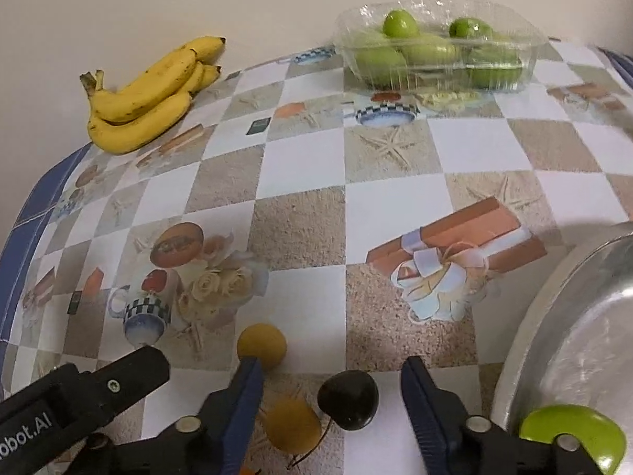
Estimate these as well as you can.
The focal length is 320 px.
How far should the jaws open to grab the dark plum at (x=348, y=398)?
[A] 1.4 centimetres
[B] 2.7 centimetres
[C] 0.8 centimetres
B
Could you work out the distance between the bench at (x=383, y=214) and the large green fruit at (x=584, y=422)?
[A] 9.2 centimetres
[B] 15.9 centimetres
B
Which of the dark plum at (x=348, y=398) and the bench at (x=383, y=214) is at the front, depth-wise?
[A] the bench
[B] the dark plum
B
